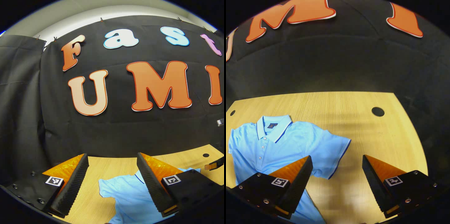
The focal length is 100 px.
> distance camera the wooden table seen at <353, 118>
Use centimeters.
Approximately 35.4 centimetres
> How far back from the lens is the light blue polo shirt seen at <276, 144> in centimeters?
Approximately 27.5 centimetres
> Which of the black cloth wall seen at <338, 62> and the spot at pixel <268, 84> is the camera farther from?
The spot at pixel <268, 84>
> Out of the spot at pixel <409, 103> and the spot at pixel <400, 75>, which one is the farther away?
The spot at pixel <409, 103>
> Camera-to-spot at pixel <384, 92> range in centimeters?
Approximately 46.6 centimetres
> Would you say the spot at pixel <274, 135> lies more than 13 centimetres from where the camera is?
Yes
> In this picture, how far from the camera is the spot at pixel <354, 118> in centimeters?
Approximately 35.4 centimetres
